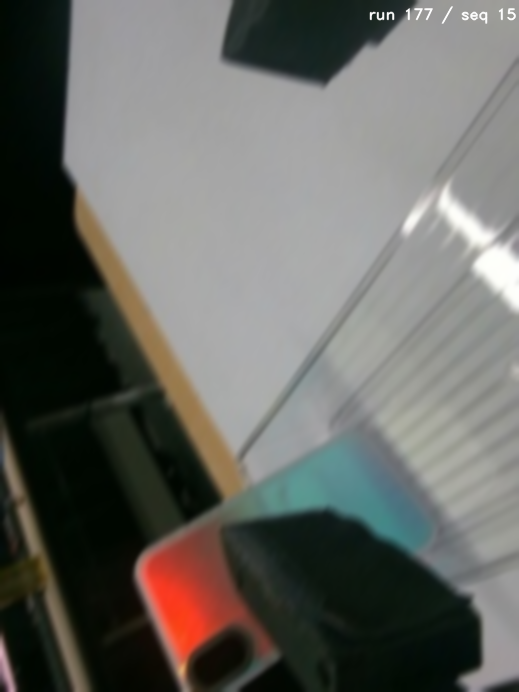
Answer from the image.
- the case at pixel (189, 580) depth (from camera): 0.231 m
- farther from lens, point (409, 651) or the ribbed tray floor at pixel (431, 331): the ribbed tray floor at pixel (431, 331)
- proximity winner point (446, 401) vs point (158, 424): point (446, 401)
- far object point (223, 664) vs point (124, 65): point (124, 65)
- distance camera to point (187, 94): 0.357 m
